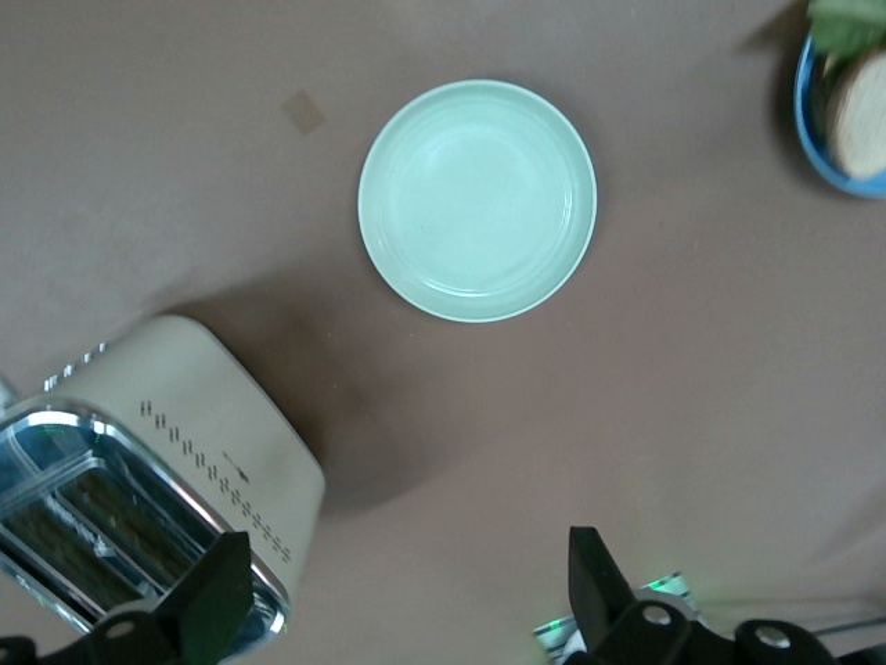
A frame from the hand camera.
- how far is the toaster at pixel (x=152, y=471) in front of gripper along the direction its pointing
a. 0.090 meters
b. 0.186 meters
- b. 0.186 meters
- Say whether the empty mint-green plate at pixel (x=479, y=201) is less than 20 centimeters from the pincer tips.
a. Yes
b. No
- b. No
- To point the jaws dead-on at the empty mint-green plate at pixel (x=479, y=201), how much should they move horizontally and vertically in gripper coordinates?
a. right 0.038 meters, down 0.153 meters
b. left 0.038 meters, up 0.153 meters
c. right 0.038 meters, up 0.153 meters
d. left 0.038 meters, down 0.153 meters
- c. right 0.038 meters, up 0.153 meters
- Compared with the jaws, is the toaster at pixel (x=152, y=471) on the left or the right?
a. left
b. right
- a. left
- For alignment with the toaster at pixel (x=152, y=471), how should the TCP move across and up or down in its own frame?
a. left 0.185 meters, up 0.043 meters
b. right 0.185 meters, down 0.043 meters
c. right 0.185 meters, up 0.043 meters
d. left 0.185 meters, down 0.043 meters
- d. left 0.185 meters, down 0.043 meters
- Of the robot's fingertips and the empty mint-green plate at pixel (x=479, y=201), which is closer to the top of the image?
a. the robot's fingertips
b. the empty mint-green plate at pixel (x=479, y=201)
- b. the empty mint-green plate at pixel (x=479, y=201)
